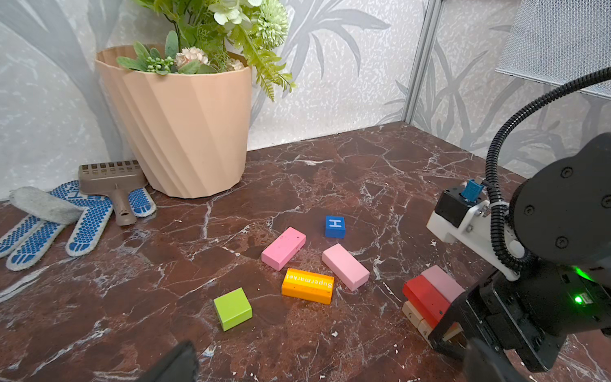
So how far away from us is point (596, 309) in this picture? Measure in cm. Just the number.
16.6

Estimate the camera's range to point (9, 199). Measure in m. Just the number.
0.439

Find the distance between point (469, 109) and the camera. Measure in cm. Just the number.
76.7

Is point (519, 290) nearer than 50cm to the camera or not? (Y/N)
Y

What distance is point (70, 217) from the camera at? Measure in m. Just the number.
0.391

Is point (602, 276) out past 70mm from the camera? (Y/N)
Y

